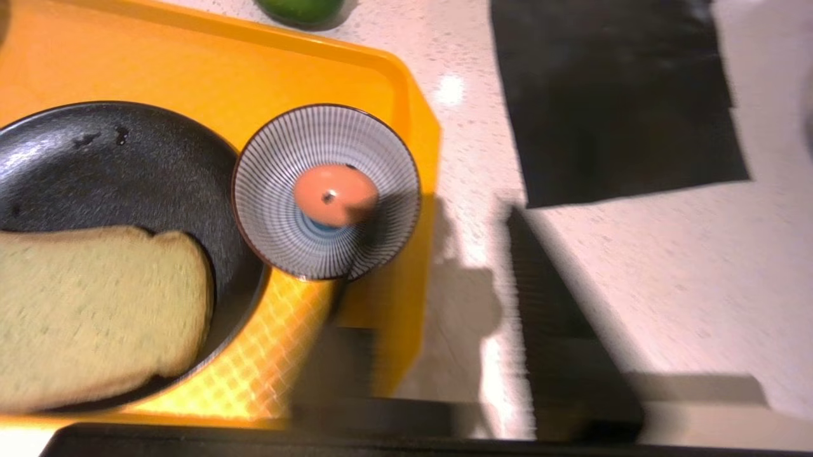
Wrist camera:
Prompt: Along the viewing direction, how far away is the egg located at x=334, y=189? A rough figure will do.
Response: Its depth is about 25 centimeters.

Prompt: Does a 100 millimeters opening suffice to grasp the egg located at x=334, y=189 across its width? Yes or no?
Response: yes

